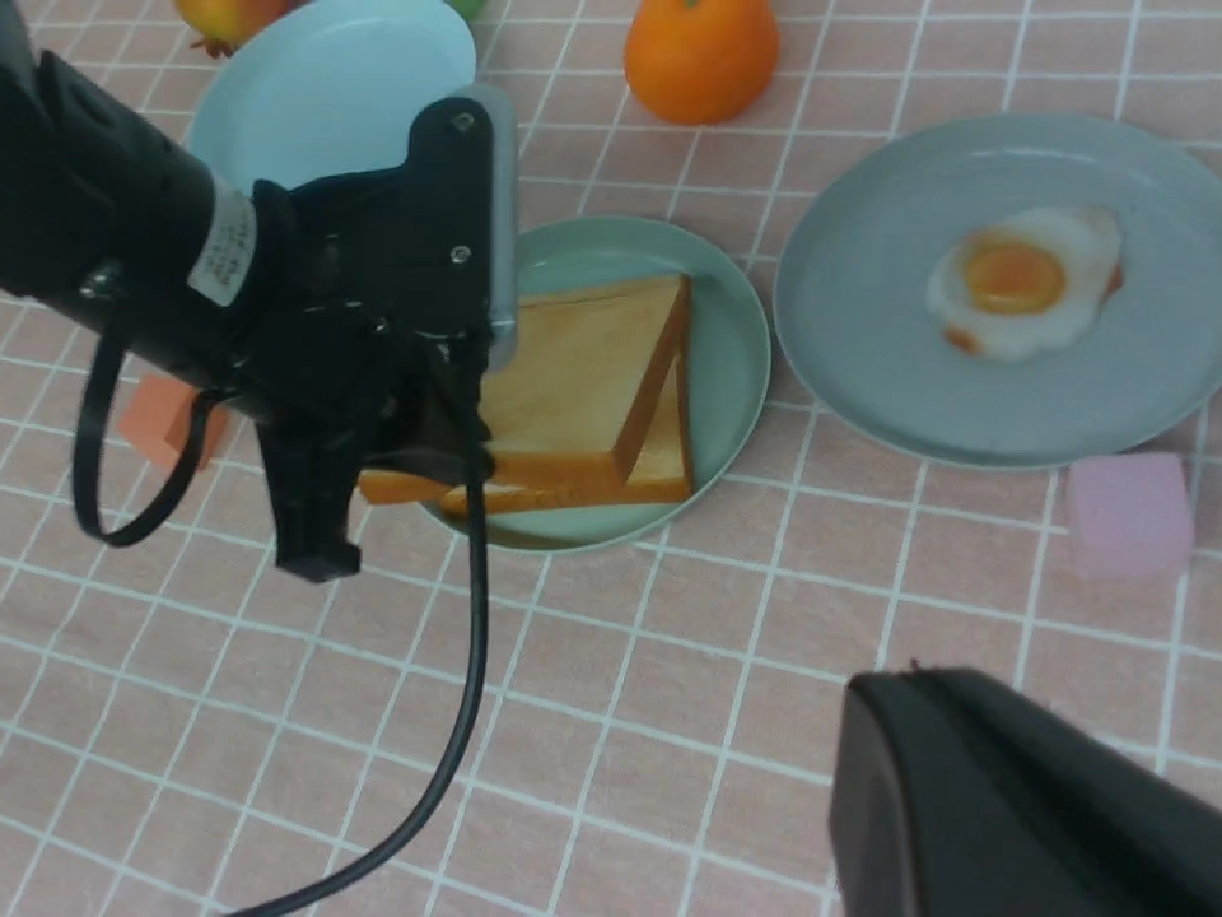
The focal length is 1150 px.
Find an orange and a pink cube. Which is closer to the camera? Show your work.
Orange: pixel (703, 42), depth: about 55.9 cm
Pink cube: pixel (1127, 488), depth: about 41.4 cm
Comparison: 41.4 < 55.9
Answer: pink cube
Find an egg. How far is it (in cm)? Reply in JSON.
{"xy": [1025, 282], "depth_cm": 49.4}
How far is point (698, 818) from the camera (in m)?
0.44
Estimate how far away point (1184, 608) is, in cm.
42.1
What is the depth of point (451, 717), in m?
0.50
